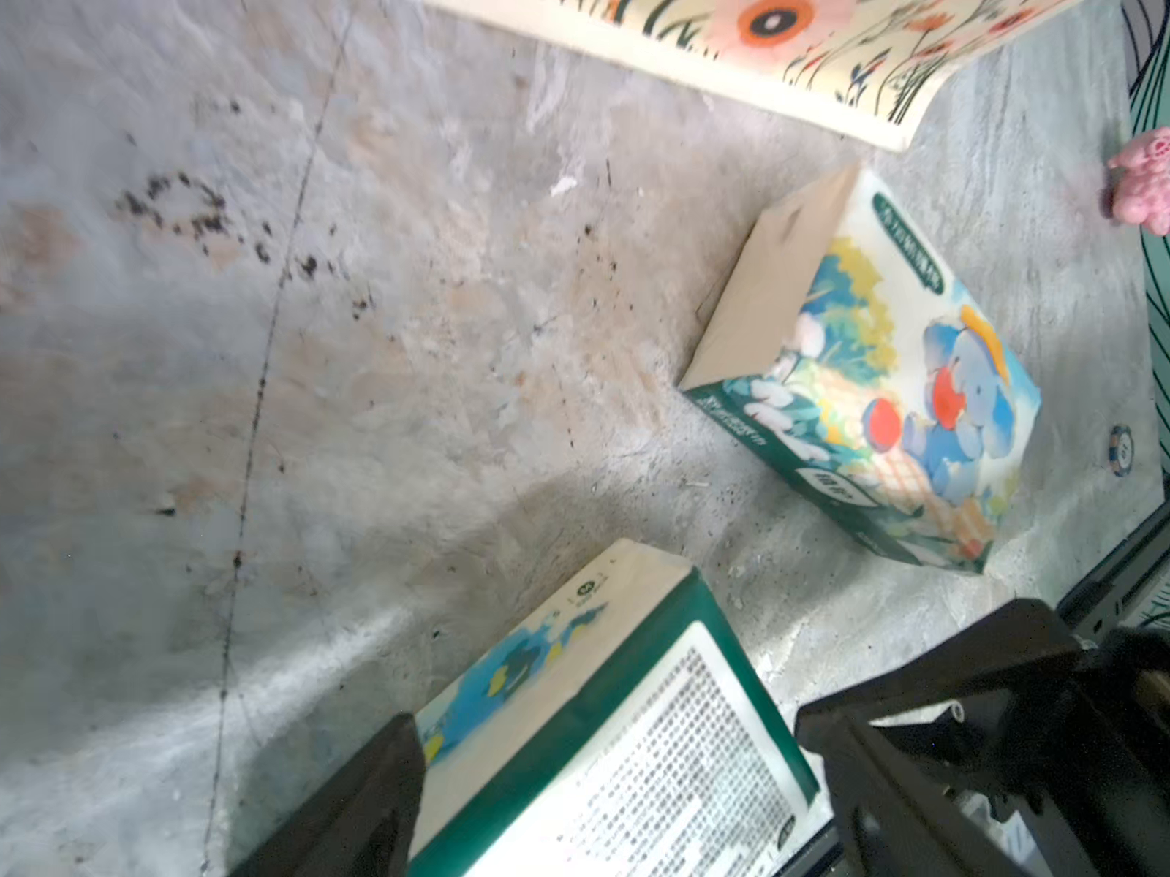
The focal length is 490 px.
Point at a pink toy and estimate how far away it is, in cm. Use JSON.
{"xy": [1149, 185], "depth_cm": 36.5}
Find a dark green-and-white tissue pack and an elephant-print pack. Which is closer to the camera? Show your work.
Dark green-and-white tissue pack: pixel (616, 729), depth ~ 12.7 cm
Elephant-print pack: pixel (866, 379), depth ~ 16.9 cm
Depths: 12.7 < 16.9
Answer: dark green-and-white tissue pack
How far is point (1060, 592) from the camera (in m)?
0.361
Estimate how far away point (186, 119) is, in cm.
12.8
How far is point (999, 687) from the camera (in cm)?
14.5
